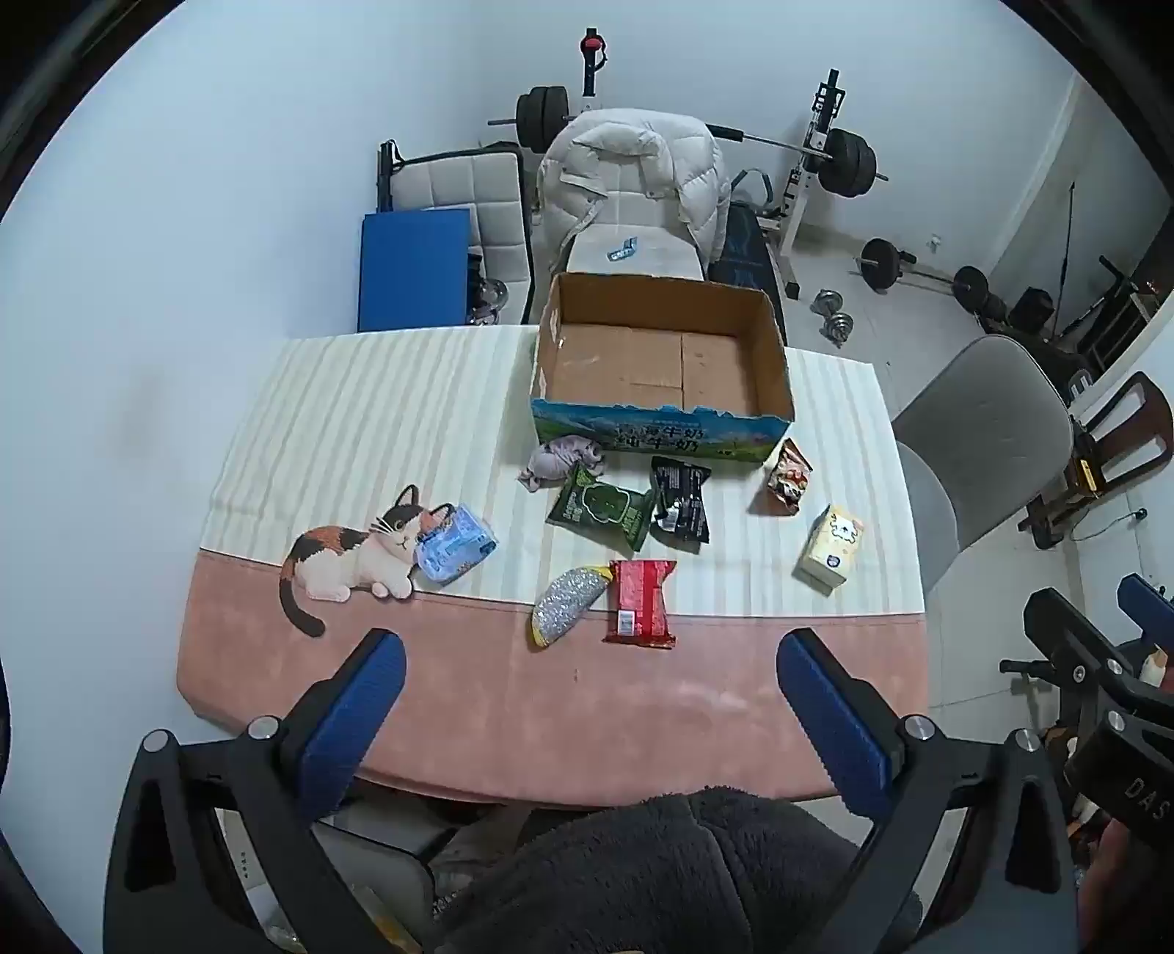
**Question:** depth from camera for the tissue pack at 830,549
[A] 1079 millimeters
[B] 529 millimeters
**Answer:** [B] 529 millimeters

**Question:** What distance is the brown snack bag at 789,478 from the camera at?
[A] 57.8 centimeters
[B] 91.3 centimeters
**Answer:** [A] 57.8 centimeters

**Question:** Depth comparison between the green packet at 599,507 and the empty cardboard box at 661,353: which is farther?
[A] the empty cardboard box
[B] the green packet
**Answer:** [A] the empty cardboard box

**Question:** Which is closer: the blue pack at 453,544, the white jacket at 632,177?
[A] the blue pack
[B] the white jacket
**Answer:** [A] the blue pack

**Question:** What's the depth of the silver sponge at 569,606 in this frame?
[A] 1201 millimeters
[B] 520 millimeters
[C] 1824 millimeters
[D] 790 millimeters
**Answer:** [B] 520 millimeters

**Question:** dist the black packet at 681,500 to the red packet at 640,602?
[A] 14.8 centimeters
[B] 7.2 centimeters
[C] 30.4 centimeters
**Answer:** [A] 14.8 centimeters

